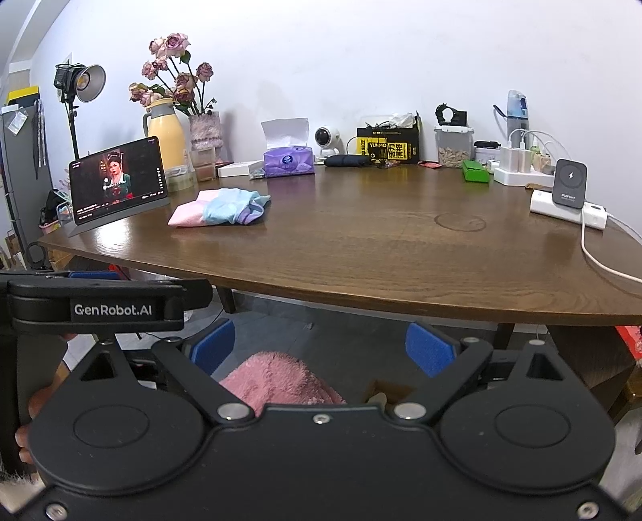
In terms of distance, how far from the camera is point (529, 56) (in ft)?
1.994

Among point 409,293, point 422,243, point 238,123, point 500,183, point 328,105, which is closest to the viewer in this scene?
point 409,293

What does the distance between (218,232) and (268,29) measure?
3.010ft

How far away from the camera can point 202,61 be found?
3.350 ft

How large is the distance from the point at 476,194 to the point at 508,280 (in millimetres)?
328

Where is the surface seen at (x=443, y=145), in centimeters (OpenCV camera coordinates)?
(34.9, -31.1, 77.9)

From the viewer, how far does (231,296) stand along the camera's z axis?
146.1 centimetres

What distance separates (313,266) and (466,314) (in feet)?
0.519

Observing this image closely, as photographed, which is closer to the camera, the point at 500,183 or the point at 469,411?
the point at 469,411

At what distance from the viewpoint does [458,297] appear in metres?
0.237

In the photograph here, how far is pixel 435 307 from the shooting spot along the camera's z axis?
0.769 feet

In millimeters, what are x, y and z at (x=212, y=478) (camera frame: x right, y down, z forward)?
(-18, 37, 37)

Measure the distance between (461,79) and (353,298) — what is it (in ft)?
2.804

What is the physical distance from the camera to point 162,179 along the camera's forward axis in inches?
28.67

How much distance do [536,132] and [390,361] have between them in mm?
956

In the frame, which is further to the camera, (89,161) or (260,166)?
(260,166)

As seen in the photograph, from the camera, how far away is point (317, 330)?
4.247 feet

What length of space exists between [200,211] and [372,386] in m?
0.704

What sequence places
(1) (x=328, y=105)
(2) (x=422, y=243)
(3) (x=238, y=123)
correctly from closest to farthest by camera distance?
(2) (x=422, y=243), (1) (x=328, y=105), (3) (x=238, y=123)

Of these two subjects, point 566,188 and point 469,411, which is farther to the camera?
point 566,188

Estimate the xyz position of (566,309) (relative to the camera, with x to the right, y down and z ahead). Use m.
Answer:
(0.212, 0.049, 0.194)

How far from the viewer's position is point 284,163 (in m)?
0.778

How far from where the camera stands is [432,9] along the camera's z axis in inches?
26.08
